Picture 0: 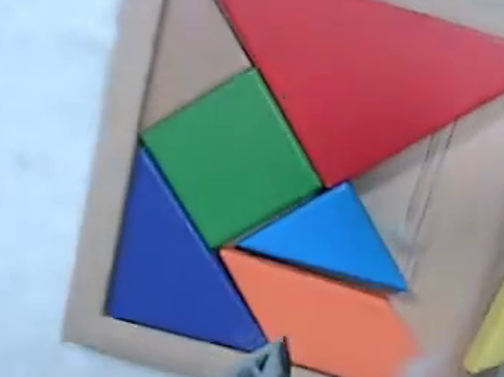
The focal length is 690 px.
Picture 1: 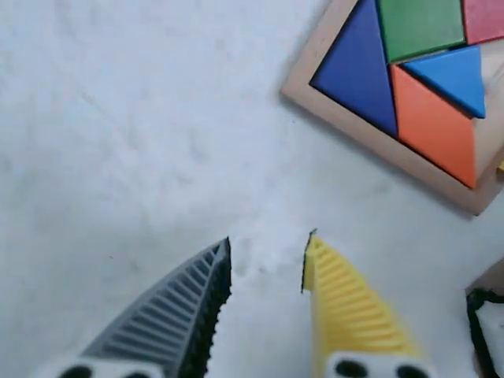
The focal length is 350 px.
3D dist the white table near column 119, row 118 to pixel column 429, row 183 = 16.3 centimeters
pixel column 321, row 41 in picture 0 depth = 17.7 centimeters
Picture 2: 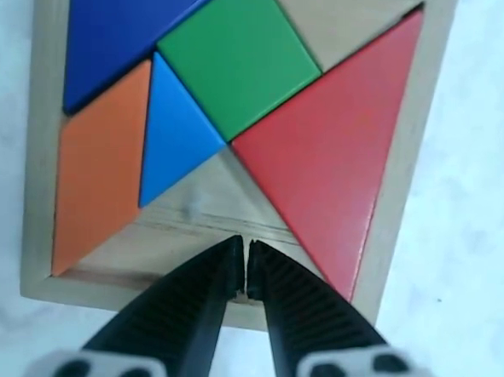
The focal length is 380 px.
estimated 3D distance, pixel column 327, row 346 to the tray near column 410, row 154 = 8.0 centimeters
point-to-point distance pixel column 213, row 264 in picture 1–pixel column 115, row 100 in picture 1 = 11.4 centimeters
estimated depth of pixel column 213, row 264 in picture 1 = 11.4 centimeters
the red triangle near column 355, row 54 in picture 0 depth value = 17.6 centimeters
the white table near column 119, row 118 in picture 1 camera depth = 18.5 centimeters
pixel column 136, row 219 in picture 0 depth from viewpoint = 18.8 centimeters
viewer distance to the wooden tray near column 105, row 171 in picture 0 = 18.8 centimeters
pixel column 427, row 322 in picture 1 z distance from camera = 21.2 centimeters
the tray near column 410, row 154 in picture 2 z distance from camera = 13.4 centimeters
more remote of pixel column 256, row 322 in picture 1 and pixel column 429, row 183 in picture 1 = pixel column 256, row 322 in picture 1
